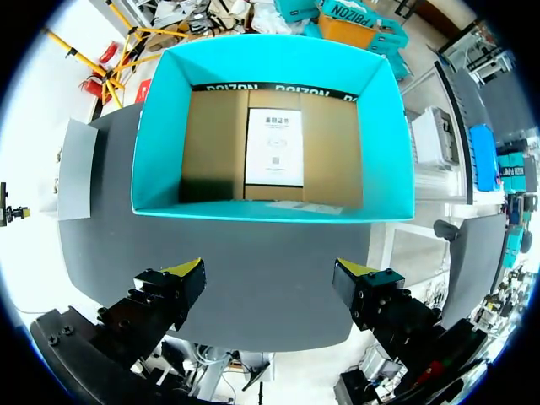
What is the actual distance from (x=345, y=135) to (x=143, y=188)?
39.4 centimetres

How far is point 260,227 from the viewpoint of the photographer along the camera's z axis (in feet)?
1.152

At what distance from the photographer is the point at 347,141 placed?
34.4cm

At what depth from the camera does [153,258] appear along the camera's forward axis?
350mm

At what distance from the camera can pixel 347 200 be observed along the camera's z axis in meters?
0.346

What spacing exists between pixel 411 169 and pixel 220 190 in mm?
340

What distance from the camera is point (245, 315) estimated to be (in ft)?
1.160

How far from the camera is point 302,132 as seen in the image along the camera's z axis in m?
0.345

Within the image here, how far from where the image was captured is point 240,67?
269mm

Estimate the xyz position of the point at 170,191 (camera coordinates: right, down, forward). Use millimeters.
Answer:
(-187, -15, 297)

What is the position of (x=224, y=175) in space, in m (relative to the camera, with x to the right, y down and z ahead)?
(-0.091, -0.049, 0.344)

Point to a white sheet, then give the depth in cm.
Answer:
(273, 148), 34.6 cm

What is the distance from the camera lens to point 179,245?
1.150ft

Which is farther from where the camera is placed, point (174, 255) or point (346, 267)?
point (174, 255)

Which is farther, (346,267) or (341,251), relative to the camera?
(341,251)

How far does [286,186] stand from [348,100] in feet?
0.824

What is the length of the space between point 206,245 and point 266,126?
280 mm

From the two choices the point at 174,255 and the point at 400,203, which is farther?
the point at 174,255
